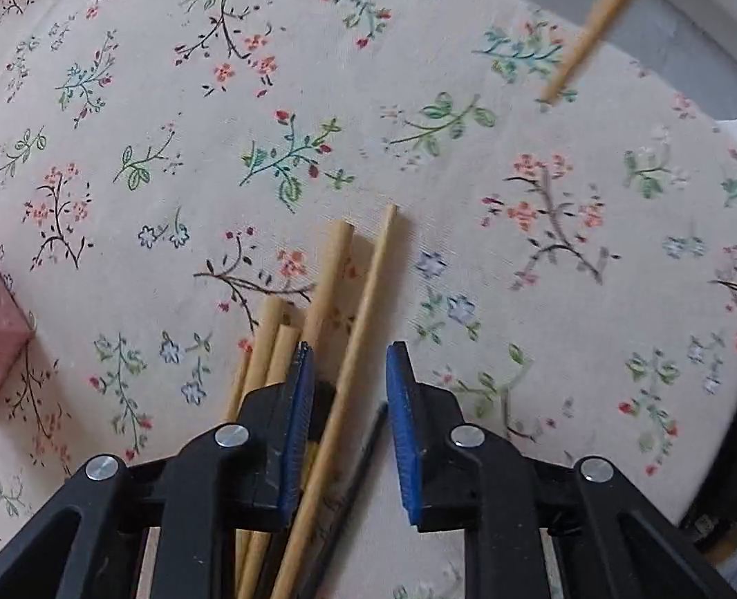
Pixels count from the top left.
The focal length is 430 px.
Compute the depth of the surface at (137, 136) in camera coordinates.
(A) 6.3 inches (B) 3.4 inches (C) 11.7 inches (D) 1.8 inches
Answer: A
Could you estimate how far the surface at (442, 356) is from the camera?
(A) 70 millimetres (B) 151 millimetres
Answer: B
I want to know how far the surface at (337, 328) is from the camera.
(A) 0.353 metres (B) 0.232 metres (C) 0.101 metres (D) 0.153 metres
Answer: D
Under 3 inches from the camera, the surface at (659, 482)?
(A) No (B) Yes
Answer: A
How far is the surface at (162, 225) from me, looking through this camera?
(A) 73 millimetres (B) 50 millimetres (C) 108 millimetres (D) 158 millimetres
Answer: D
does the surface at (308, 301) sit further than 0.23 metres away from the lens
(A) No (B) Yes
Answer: A
